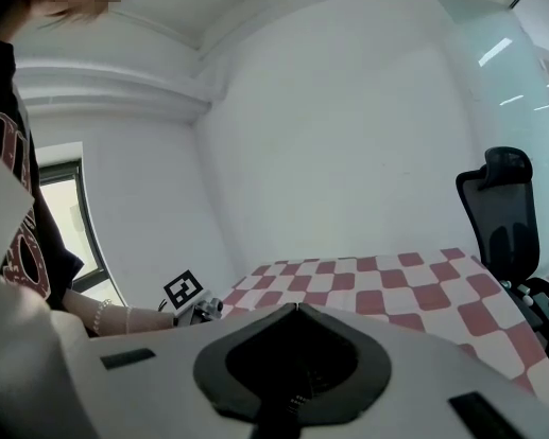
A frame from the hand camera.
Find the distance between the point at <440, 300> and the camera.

Around 20.4 centimeters.

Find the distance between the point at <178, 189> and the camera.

Around 138.6 centimeters.

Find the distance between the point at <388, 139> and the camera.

Around 74.3 centimeters.

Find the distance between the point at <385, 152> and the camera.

Around 76.9 centimeters.

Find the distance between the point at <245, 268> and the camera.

Around 166.0 centimeters.

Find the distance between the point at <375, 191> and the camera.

Around 86.1 centimeters.

